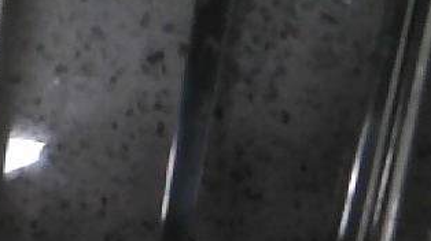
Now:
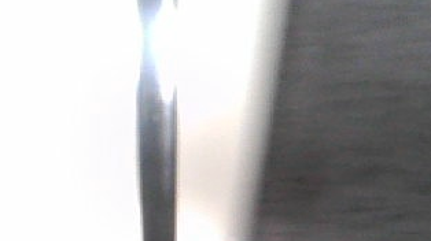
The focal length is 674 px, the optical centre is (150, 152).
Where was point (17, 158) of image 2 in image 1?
out of view
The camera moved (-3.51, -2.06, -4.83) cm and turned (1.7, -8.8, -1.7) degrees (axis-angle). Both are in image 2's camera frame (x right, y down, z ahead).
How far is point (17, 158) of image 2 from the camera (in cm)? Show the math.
Same point in image 1: out of view, so can't triangulate
Depth ≈ 19.9 cm
